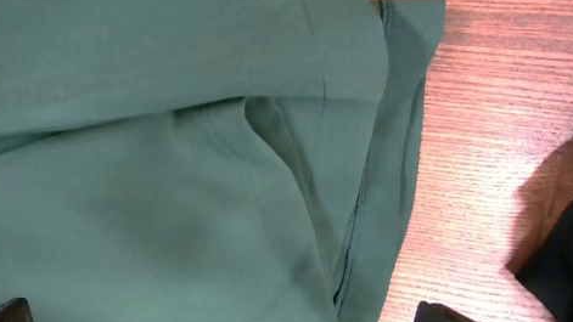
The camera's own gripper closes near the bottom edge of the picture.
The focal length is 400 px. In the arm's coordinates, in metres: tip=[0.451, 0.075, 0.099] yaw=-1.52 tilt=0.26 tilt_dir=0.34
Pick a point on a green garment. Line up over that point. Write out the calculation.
Green garment: at (134, 119)
Where the gripper would land: (247, 213)
Gap right in the picture: about -0.054 m
Gap up in the picture: about 0.043 m
Picture right, in the arm's axes = (cos(yaw), sin(yaw)) = (cos(-1.52), sin(-1.52)) = (0.051, -0.999)
Picture up, in the arm's axes = (-sin(yaw), cos(yaw)) = (0.999, 0.051)
Move = gap right * picture right + gap up * picture up = -0.054 * (0.051, -0.999) + 0.043 * (0.999, 0.051) = (0.040, 0.056) m
New position = tip + move = (0.451, 0.075) + (0.040, 0.056) = (0.491, 0.131) m
Distance to move = sqrt(0.040^2 + 0.056^2) = 0.069 m
Lined up already (within 0.02 m)? 0.069 >= 0.02, so no
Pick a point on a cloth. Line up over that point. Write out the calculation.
Cloth: at (572, 274)
Where the gripper would land: (247, 213)
Gap right in the picture: about 0.144 m
Gap up in the picture: about -0.023 m
Picture right, in the arm's axes = (cos(yaw), sin(yaw)) = (cos(-1.52), sin(-1.52)) = (0.051, -0.999)
Picture up, in the arm's axes = (-sin(yaw), cos(yaw)) = (0.999, 0.051)
Move = gap right * picture right + gap up * picture up = 0.144 * (0.051, -0.999) + (-0.023) * (0.999, 0.051) = (-0.016, -0.145) m
New position = tip + move = (0.451, 0.075) + (-0.016, -0.145) = (0.435, -0.070) m
Distance to move = sqrt((-0.016)^2 + (-0.145)^2) = 0.146 m
Lined up already (within 0.02 m)? 0.146 >= 0.02, so no
